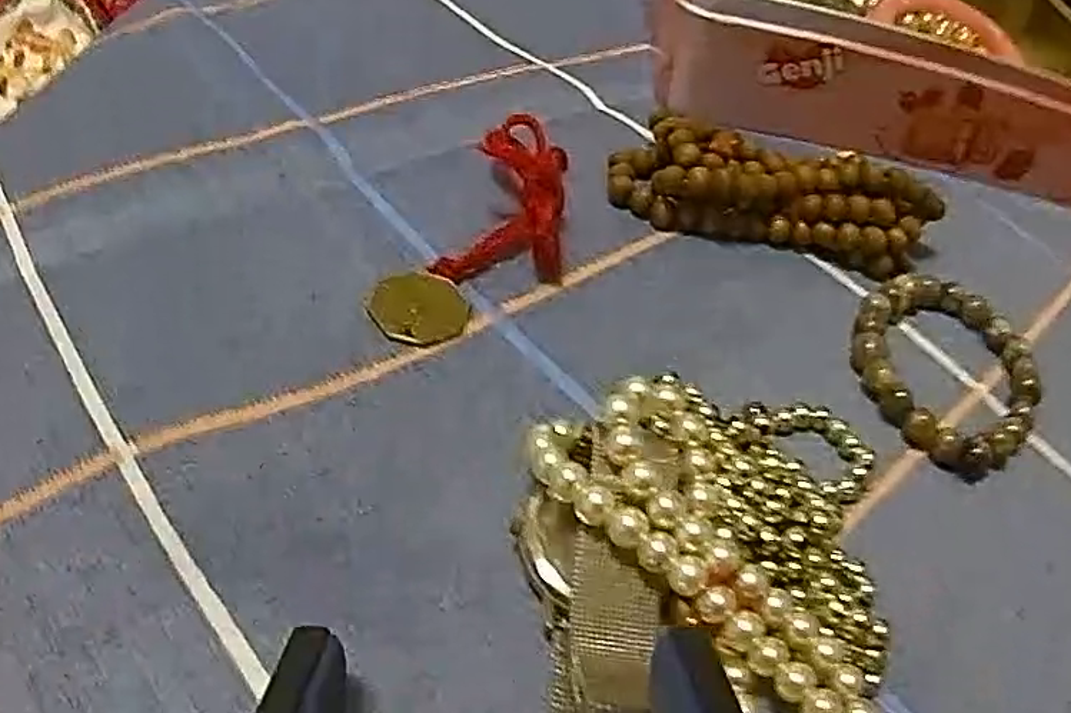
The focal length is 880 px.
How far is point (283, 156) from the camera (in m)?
0.23
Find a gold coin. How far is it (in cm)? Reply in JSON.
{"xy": [408, 306], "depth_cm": 19.9}
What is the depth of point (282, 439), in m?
0.17
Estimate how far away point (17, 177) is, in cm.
20.5
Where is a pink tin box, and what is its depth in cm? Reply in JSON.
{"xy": [1035, 106], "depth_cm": 24.9}
